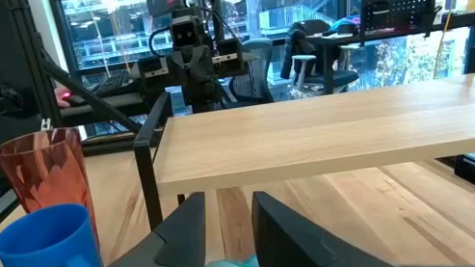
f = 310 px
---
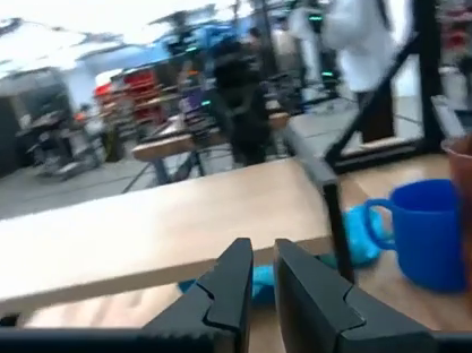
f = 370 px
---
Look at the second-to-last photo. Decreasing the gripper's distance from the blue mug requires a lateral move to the left.
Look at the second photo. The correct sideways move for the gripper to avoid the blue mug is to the left.
